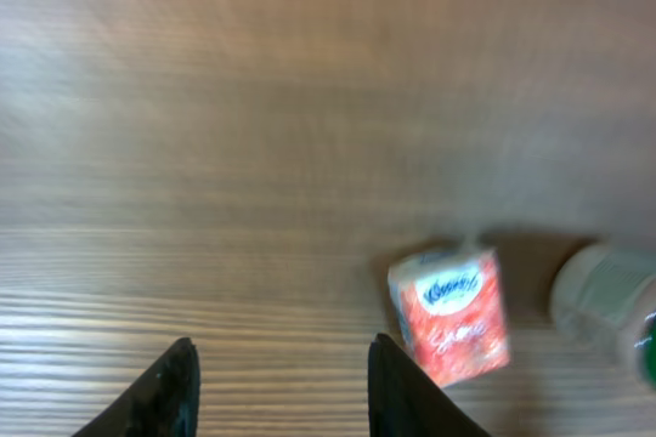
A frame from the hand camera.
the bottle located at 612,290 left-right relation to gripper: right
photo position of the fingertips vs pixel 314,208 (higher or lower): lower
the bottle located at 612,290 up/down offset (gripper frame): down 55 mm
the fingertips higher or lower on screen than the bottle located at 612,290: lower
